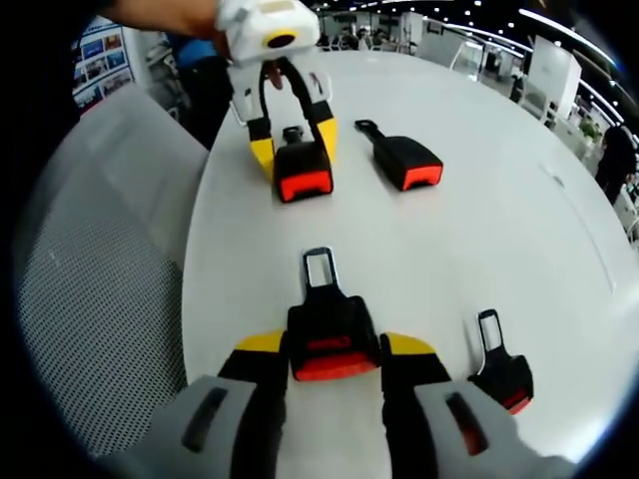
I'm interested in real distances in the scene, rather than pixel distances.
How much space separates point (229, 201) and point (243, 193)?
0.017 meters

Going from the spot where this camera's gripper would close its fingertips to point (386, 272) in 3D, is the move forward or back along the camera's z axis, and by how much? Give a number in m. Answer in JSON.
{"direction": "forward", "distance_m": 0.025}

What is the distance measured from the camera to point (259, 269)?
0.158 metres

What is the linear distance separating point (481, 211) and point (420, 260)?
0.104 m

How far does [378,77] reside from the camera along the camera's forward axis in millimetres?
466

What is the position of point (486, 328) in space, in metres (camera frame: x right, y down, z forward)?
(0.122, 0.067, 0.118)

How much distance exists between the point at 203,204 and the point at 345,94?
14.17 inches

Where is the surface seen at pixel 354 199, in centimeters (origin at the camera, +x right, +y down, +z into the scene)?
(2.5, -4.0, 19.2)

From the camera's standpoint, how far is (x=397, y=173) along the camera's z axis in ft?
0.596

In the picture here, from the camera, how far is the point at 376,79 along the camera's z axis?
450 mm

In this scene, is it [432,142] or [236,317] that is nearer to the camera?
[236,317]

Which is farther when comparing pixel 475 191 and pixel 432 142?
pixel 432 142

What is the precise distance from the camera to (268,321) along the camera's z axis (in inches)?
5.35

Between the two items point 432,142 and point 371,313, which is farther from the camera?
point 432,142

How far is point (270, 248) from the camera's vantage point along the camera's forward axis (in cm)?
16.8

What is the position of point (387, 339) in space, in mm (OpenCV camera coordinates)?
(31, 50, 97)

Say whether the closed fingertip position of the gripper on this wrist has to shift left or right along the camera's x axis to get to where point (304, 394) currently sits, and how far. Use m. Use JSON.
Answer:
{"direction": "left", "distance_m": 0.019}

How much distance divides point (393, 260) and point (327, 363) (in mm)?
92

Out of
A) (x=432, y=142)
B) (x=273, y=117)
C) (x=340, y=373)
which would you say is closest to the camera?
(x=340, y=373)

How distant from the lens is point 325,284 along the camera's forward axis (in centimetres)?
13.8

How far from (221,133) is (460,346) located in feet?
1.445

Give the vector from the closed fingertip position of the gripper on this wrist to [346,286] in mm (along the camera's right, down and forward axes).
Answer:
(9, -30, 22)

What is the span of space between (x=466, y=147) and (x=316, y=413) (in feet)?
1.194

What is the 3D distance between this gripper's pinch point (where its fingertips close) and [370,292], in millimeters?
41

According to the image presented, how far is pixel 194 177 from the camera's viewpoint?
0.247 m

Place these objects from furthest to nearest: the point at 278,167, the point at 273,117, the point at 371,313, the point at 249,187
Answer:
the point at 273,117 → the point at 249,187 → the point at 278,167 → the point at 371,313

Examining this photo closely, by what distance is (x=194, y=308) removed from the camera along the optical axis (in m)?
0.142
